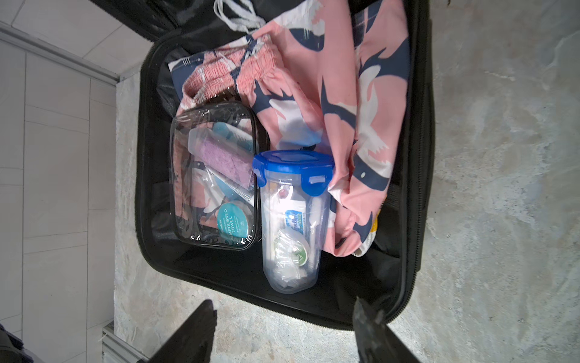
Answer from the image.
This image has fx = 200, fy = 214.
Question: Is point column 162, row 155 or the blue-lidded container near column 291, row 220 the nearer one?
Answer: blue-lidded container near column 291, row 220

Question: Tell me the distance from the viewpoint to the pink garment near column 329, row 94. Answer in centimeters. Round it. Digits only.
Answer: 19

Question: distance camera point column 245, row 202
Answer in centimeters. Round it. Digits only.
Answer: 28

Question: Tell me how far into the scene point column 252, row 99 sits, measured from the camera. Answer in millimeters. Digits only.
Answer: 261

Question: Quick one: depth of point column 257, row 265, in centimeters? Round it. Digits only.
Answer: 28

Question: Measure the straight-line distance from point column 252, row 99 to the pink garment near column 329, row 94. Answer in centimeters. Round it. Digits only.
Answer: 11

